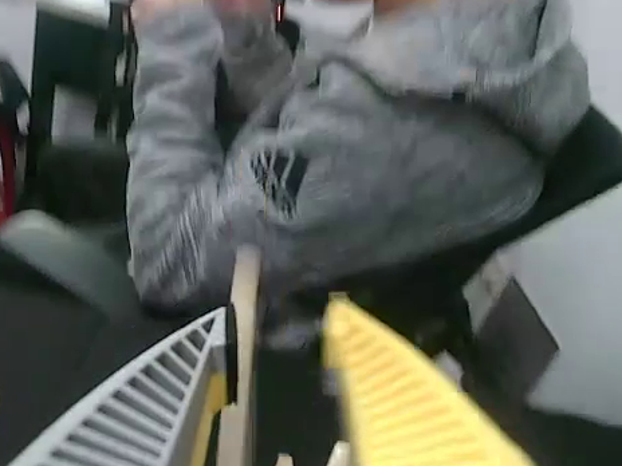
In this image, the depth of the spot at pixel (286, 174) is roughly 480mm.
From the camera's viewpoint, the closer of the spot at pixel (597, 315) and the spot at pixel (382, 395) is the spot at pixel (382, 395).
The distance between the lens and the spot at pixel (315, 417) is 440mm.
Straight-line distance, the spot at pixel (595, 347) to the spot at pixel (315, 417): 1046mm.
